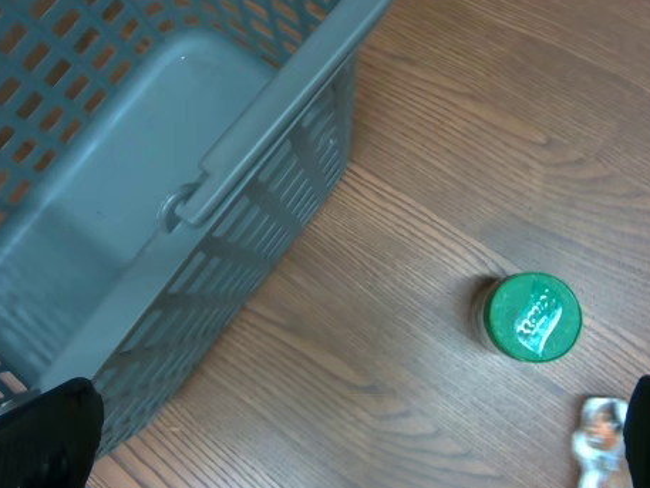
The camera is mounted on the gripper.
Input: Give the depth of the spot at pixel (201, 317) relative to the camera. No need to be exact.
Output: about 12 inches
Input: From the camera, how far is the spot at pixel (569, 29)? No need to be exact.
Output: about 18 inches
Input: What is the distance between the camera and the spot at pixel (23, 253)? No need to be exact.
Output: about 18 inches
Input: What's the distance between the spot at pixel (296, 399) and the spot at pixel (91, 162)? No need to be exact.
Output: about 12 inches
